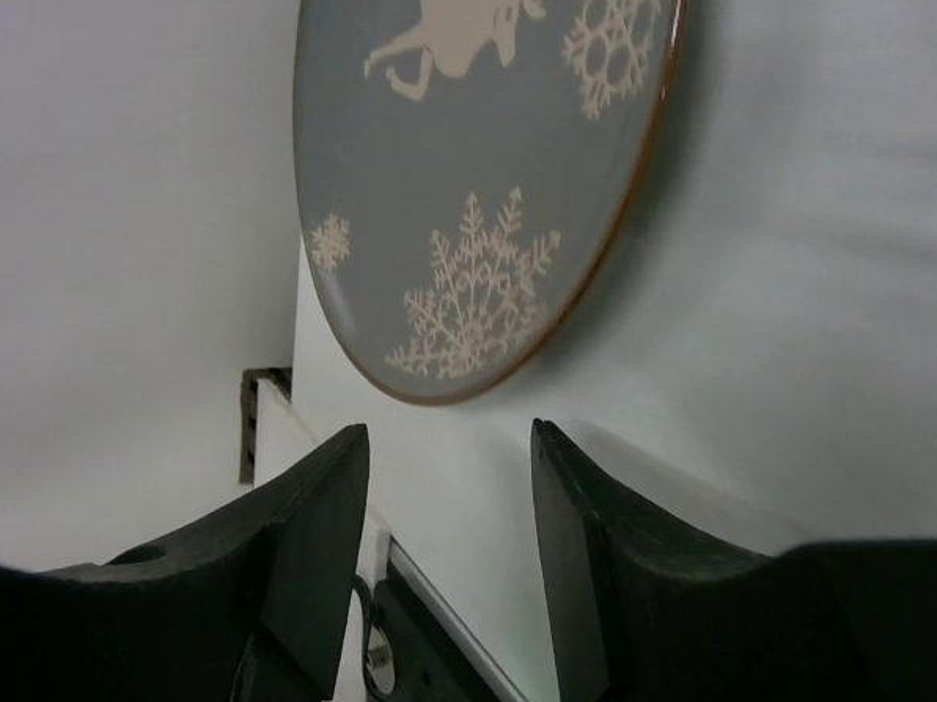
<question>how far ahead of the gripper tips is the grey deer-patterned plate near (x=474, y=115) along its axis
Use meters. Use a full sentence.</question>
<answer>The fingertips would draw even with the grey deer-patterned plate after a forward move of 0.101 m.</answer>
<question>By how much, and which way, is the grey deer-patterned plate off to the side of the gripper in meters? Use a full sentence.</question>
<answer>The left/right displacement of the grey deer-patterned plate relative to the tool tip is 0.007 m right.</answer>
